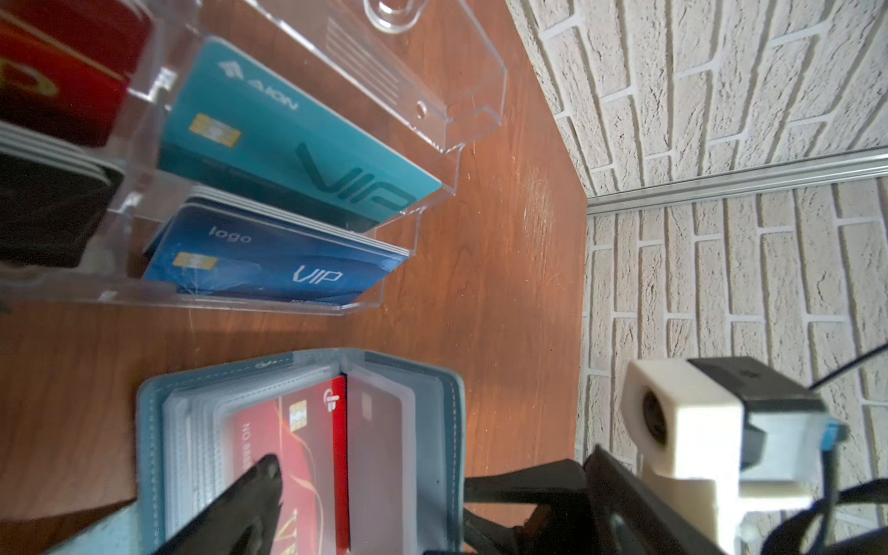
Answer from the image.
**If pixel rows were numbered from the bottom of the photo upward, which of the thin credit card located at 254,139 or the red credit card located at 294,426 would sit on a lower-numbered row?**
the red credit card

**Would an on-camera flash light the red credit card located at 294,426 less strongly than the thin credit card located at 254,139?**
yes

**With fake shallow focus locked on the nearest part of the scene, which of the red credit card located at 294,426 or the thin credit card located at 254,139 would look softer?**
the red credit card

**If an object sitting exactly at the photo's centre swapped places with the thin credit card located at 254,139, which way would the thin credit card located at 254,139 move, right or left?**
right

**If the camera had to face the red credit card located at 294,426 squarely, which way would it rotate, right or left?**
left

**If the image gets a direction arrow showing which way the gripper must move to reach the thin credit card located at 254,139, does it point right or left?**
left

